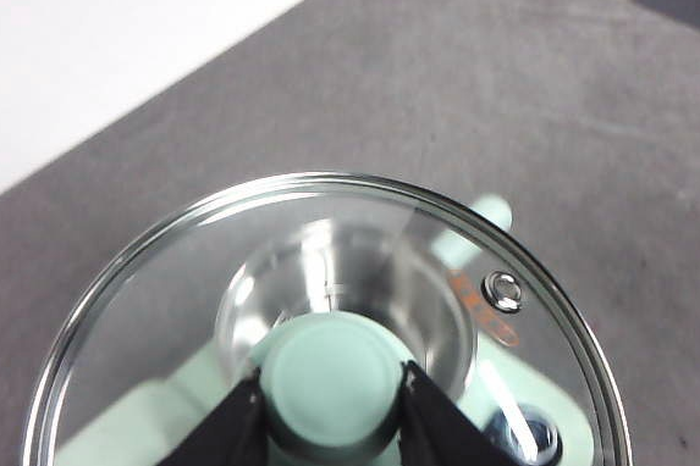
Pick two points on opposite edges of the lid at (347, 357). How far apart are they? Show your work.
Actual size ≈ 15.3 cm
Endpoints: (50, 357), (602, 357)
Size in pixels = 602 - 50 = 552 px
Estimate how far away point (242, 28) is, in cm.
71.1
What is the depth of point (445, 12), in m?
0.738
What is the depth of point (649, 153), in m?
0.595
